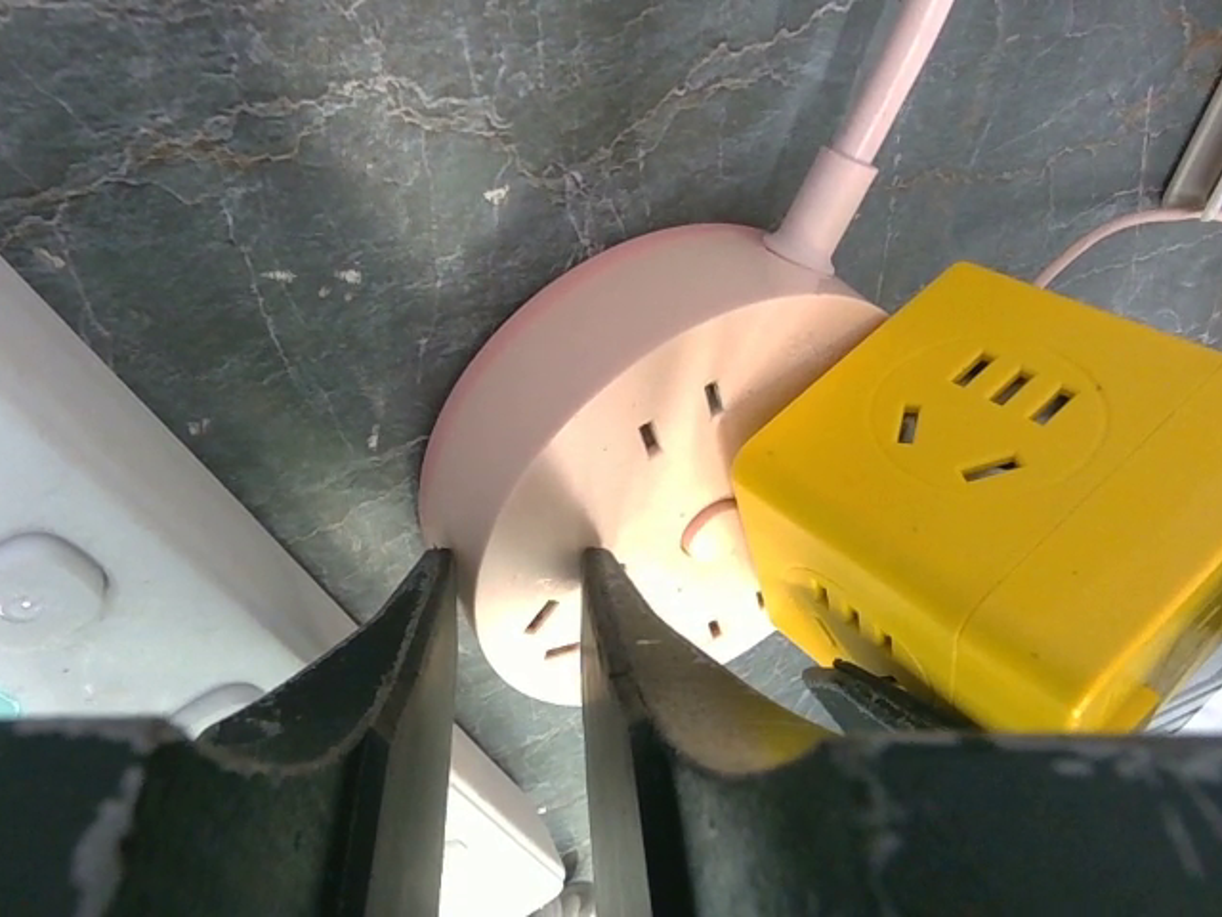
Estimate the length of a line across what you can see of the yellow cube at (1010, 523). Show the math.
Real size ~ 6.5 cm
Endpoints: (942, 699), (1093, 309)
Size in pixels = sqrt((1093 - 942)**2 + (699 - 309)**2) = 418 px
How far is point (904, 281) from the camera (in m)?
0.185
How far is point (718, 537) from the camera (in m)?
0.157
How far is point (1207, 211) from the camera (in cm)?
20.7
